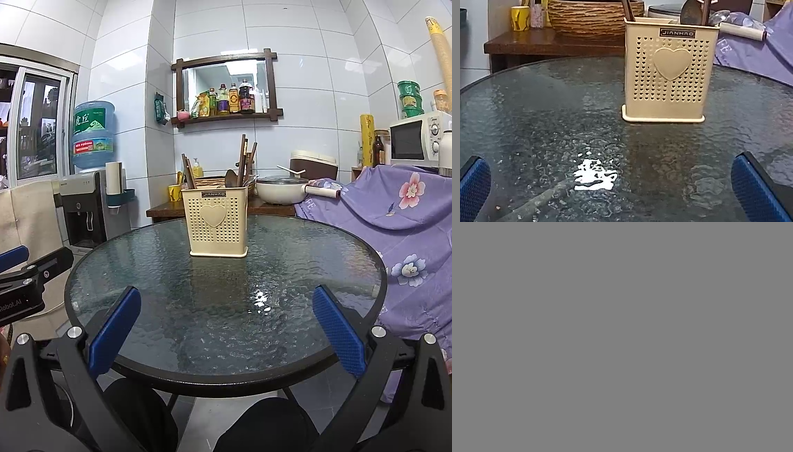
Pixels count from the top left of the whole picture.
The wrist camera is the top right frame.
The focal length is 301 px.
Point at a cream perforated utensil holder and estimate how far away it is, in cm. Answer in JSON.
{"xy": [670, 70], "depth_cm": 44.2}
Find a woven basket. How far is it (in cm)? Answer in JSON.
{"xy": [595, 17], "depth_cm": 103.1}
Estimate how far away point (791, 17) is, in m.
1.144
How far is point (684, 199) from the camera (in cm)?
29.1
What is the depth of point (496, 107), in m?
0.493
